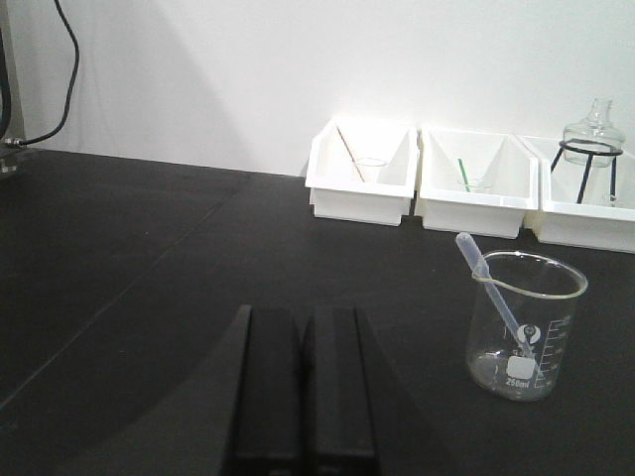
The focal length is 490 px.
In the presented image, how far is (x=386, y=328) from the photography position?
1.522 ft

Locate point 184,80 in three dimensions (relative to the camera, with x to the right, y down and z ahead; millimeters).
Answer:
(-224, -250, 907)

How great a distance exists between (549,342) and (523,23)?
61.6cm

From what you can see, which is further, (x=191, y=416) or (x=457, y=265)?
(x=457, y=265)

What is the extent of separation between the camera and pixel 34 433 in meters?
0.324

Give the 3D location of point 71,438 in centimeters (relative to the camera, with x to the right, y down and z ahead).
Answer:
(-15.2, 14.4, 32.2)

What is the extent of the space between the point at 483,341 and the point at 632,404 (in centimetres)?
12.6

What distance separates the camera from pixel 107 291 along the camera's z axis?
19.62 inches

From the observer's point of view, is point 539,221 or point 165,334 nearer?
point 165,334

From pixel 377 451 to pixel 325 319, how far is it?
3.7 cm

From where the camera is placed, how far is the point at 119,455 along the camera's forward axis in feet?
0.212

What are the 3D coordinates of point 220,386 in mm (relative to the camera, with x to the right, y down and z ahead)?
(-14, 29, 83)

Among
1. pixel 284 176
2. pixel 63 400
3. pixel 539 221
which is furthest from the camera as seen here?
pixel 284 176

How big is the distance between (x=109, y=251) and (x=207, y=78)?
433 millimetres

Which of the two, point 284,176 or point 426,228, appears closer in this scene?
point 426,228

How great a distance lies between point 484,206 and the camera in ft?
2.220

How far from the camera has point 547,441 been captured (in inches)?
13.49

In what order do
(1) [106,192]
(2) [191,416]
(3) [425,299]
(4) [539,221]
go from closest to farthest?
(2) [191,416] → (3) [425,299] → (4) [539,221] → (1) [106,192]

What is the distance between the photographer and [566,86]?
0.815m

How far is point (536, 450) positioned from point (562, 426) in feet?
0.122

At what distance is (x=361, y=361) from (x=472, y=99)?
2.728 feet

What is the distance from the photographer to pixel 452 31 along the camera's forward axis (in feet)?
2.664

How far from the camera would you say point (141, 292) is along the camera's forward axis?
500mm
